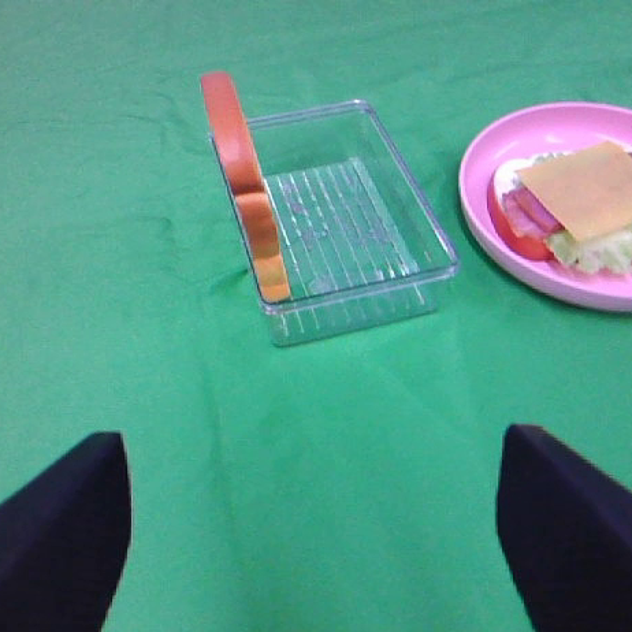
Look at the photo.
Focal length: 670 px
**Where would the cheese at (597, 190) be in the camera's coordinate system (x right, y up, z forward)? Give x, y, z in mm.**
(209, 78, 495)

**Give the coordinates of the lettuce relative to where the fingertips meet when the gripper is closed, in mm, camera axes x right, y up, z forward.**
(225, 66, 356)

